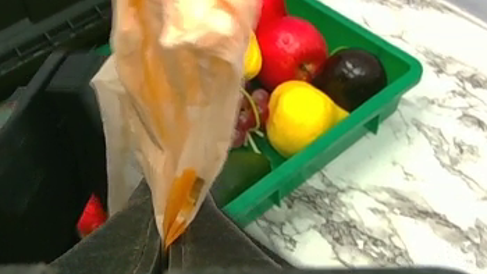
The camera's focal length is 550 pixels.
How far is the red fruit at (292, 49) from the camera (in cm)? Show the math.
Physical size ≈ 6.5 cm
Endpoints: (263, 57), (325, 41)
Apparent size = √((325 − 263)² + (57 − 41)²) = 64 px
Depth = focal length × physical size / apparent size = 550 × 6.5 / 64 = 55.9 cm
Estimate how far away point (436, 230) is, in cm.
46.2
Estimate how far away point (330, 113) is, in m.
0.48
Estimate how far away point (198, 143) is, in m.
0.09
